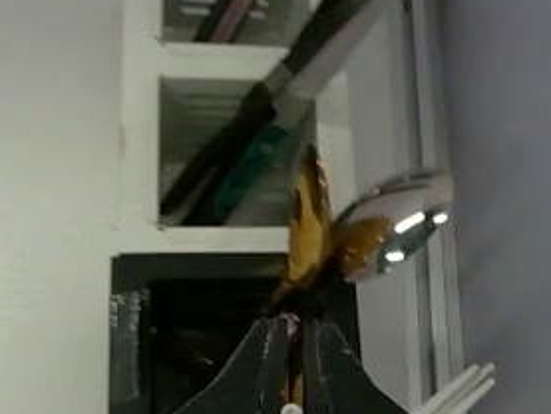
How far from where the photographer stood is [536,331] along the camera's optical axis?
0.44 metres

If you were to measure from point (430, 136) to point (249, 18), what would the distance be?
0.18 m

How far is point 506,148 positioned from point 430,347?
5.32 inches

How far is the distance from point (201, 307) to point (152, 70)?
0.11 metres

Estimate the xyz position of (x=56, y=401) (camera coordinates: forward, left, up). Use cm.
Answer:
(43.6, 12.2, -10.8)

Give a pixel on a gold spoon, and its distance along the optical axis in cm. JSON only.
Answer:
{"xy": [311, 229], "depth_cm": 31.8}

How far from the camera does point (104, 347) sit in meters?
0.45

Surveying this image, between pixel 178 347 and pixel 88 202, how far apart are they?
11.9cm

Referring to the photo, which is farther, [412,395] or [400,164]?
[400,164]

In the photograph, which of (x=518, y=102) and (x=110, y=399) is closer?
(x=110, y=399)

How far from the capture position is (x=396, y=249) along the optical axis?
1.048 ft

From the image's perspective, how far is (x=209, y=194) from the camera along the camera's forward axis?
0.41 m

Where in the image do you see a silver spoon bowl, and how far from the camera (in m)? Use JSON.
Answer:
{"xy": [400, 221], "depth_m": 0.319}

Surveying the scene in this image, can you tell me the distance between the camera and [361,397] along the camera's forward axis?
100 mm

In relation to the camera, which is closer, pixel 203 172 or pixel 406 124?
pixel 203 172

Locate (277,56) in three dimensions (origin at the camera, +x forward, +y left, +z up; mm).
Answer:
(375, -1, 71)

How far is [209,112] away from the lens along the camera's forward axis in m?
0.40

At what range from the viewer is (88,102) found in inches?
19.64

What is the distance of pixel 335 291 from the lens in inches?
13.40

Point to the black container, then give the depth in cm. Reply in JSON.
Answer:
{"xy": [126, 331], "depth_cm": 32.5}

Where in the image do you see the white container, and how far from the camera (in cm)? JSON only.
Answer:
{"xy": [144, 32], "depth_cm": 37.3}
